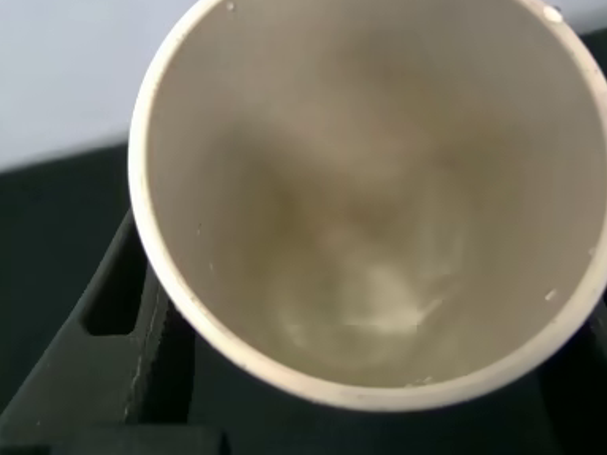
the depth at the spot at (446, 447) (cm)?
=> 24.5 cm
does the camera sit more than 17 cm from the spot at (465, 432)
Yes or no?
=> Yes
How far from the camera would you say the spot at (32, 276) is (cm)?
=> 30.8 cm
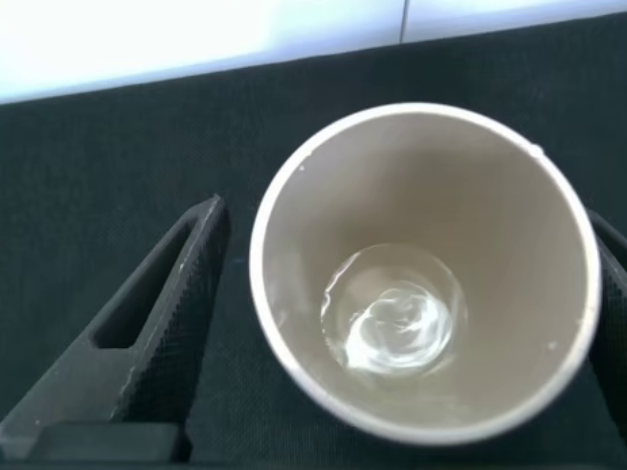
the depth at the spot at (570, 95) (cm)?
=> 21.8 cm
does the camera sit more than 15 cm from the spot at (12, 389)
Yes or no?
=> Yes
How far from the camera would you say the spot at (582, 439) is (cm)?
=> 16.5 cm
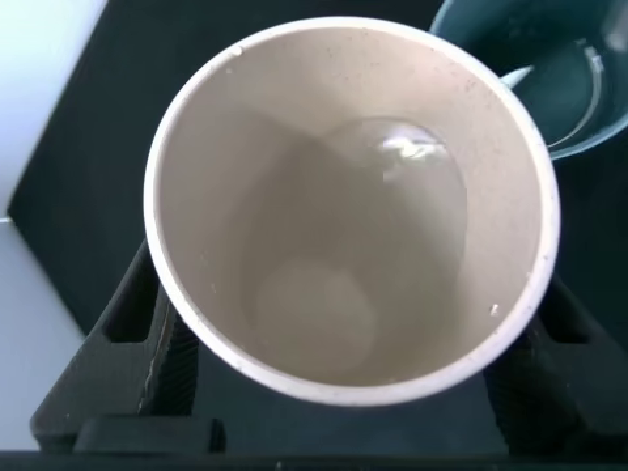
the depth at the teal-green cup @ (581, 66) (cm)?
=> 20.9 cm
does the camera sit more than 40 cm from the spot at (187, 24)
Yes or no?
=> No
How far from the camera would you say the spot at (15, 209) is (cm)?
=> 46.1 cm
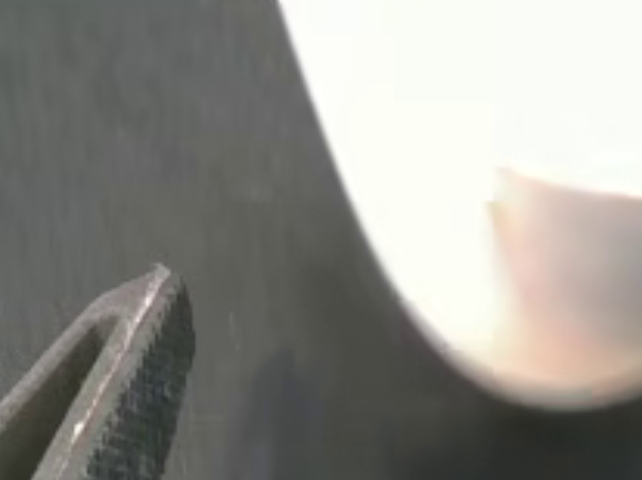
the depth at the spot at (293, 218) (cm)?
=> 19.9 cm
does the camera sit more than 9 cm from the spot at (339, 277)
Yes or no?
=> Yes
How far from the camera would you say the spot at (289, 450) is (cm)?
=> 17.7 cm
